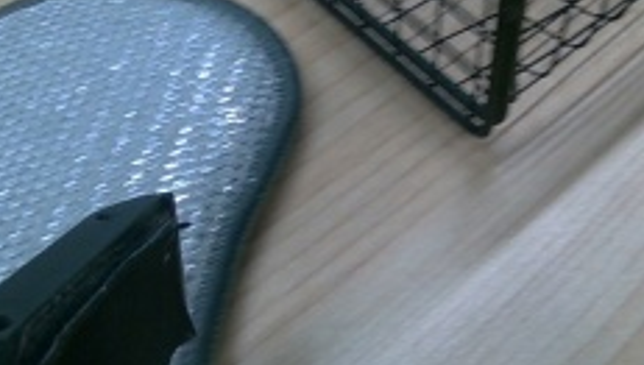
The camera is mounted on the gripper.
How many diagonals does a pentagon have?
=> A pentagon has five diagonals.
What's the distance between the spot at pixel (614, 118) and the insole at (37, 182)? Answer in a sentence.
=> A string stretched from the spot at pixel (614, 118) to the insole at (37, 182) would measure 13.4 centimeters.
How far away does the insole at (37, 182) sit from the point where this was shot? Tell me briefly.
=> The depth of the insole at (37, 182) is 14.0 centimeters.
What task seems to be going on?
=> The gripper seems to be reaching for the flat item lying on the table, perhaps to pick it up.
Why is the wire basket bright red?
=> It isn't red; the wire basket is black.
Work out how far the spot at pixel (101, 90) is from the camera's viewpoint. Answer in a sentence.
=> Relative to the camera, the spot at pixel (101, 90) sits at a depth of 15.1 centimeters.
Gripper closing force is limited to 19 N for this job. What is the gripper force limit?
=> The gripper's closing force is limited to 19 N.
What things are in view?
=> Shiny grey-blue textured pad, black wire mesh basket, wooden surface, black gripper part
